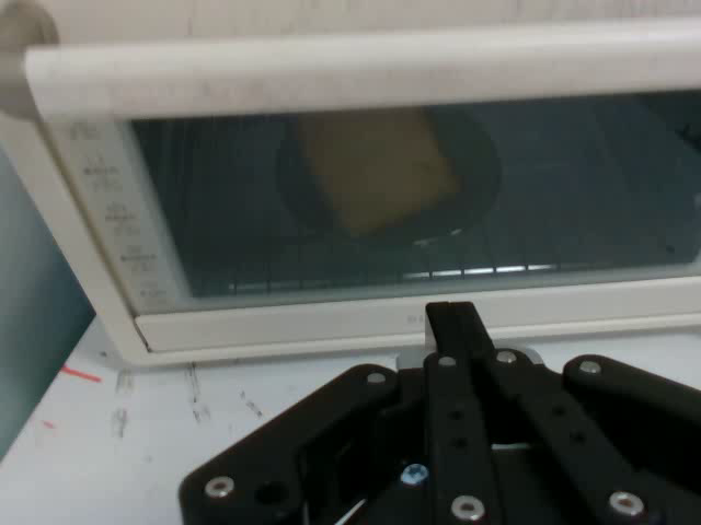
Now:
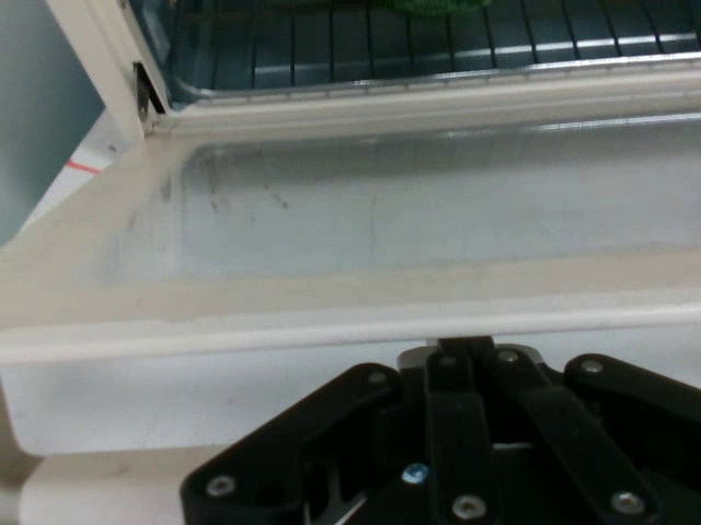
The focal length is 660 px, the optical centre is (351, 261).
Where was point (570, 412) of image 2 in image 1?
on the gripper
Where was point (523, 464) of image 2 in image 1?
on the gripper
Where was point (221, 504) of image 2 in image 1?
on the gripper
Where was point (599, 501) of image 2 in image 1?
on the gripper
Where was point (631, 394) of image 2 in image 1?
on the gripper
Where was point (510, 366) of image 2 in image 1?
on the gripper
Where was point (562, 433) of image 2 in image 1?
on the gripper
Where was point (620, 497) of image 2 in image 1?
on the gripper
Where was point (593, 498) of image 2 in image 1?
on the gripper
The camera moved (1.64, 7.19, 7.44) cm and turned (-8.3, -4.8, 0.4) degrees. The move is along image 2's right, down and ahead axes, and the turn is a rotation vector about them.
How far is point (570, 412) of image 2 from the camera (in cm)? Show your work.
In image 1: it moves with the camera, so can't triangulate
Depth by eye: about 11.5 cm
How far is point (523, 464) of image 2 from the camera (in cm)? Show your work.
In image 1: it moves with the camera, so can't triangulate
Depth by eye: about 11.5 cm
